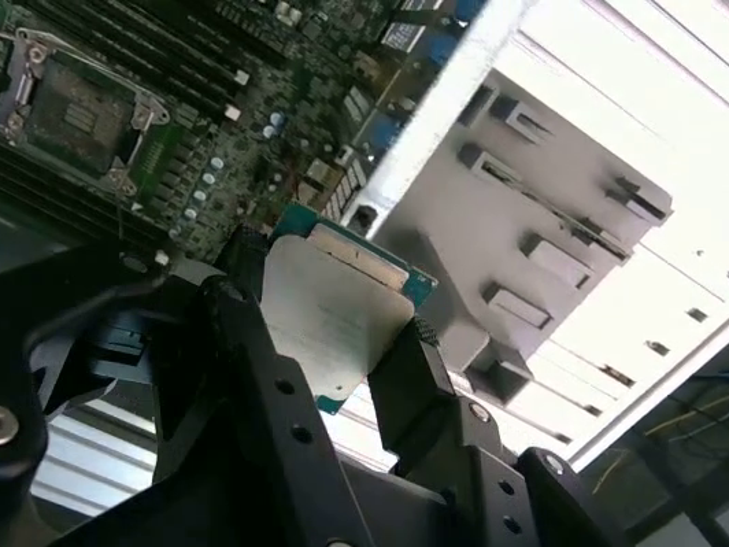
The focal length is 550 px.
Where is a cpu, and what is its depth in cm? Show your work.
Pixel: (328, 322)
Edge pixels: (263, 259), (386, 350)
Size in the image = √((386 − 263)² + (350 − 259)²) = 153 px
Physical size ≈ 4.3 cm
Depth = focal length × physical size ÷ size in the image = 550 × 4.3 ÷ 153 = 15.5 cm
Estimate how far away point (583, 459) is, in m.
0.539
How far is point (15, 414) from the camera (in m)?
0.066
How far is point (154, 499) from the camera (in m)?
0.070
